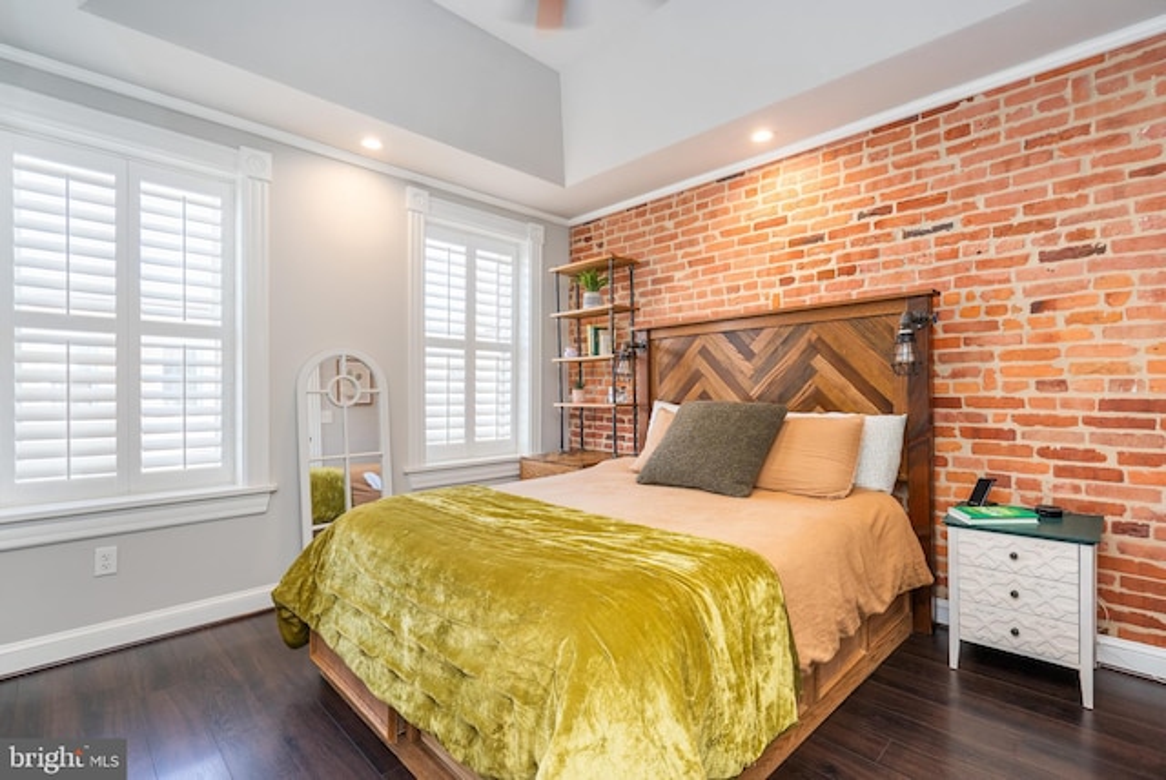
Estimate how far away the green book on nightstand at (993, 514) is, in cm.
224.5
